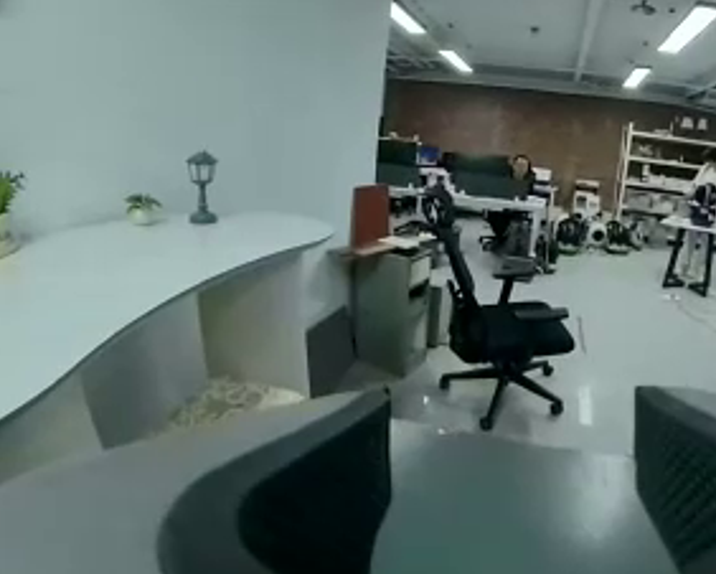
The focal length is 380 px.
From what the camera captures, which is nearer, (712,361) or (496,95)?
(712,361)

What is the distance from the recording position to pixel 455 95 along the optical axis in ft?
15.922

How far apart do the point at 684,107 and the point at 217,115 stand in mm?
5355

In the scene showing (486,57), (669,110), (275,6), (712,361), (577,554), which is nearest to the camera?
(577,554)

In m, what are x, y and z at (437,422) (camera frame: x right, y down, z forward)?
(0.359, 0.682, 1.910)

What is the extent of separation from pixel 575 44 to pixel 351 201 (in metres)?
3.757

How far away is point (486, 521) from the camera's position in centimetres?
102.5

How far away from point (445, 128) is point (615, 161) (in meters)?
2.491

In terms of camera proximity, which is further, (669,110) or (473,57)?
(473,57)

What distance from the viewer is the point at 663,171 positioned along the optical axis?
3.865 meters

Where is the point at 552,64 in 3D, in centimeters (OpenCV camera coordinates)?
(239.4, -296.4, 406.9)

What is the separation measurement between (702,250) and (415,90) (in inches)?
176.83

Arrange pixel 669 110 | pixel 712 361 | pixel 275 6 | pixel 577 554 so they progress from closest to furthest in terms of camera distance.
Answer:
pixel 577 554 < pixel 275 6 < pixel 712 361 < pixel 669 110

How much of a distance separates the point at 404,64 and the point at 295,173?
436.1 cm

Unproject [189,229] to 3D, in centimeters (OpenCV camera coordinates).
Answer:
(-43.8, -13.2, 104.0)

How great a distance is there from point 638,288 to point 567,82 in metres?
2.906

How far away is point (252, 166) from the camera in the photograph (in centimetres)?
150.5

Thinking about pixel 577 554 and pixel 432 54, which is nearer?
pixel 577 554

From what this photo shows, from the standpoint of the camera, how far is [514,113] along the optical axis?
177.45 inches

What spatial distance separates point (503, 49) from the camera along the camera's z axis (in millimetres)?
4255

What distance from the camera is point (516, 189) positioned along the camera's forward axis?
146.56 inches

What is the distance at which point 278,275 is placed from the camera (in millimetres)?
1056

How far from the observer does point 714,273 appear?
3.527m
